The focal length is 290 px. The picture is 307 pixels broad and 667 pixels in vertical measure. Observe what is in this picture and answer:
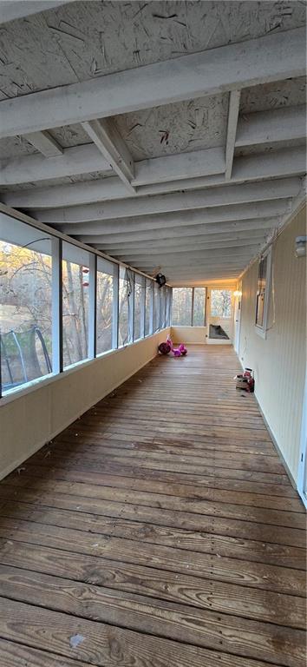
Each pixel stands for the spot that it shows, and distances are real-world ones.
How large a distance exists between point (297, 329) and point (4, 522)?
102 inches

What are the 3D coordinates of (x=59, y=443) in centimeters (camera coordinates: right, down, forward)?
(-100, 116, 306)

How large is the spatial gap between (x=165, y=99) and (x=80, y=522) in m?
2.43

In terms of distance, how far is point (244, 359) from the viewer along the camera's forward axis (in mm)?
6793

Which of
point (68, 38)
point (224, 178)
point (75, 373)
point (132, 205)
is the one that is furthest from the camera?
point (75, 373)

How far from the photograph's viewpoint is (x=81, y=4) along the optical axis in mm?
981

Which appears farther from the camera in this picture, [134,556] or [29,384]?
[29,384]

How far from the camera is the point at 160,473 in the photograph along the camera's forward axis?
2.51m

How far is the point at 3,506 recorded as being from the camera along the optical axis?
6.83ft

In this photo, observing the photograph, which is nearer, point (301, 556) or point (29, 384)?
point (301, 556)

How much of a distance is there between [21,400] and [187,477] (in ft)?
5.34

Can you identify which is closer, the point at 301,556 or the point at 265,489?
the point at 301,556

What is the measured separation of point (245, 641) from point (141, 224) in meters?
3.24

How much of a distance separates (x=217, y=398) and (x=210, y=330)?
6904mm

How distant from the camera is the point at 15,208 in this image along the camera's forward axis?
262 cm

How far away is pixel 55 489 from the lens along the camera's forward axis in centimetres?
228

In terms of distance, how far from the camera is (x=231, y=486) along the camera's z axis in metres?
2.32

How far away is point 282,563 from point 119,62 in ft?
8.54

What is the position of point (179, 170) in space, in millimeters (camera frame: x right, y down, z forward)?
(171, -1088, 1929)

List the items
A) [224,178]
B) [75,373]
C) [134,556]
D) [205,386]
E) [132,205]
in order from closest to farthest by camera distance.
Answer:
[134,556] < [224,178] < [132,205] < [75,373] < [205,386]

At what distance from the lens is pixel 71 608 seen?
1.38 metres

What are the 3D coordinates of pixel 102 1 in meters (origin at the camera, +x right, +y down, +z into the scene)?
(-0.17, -1.11, 0.97)

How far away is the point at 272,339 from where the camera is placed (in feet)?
11.3
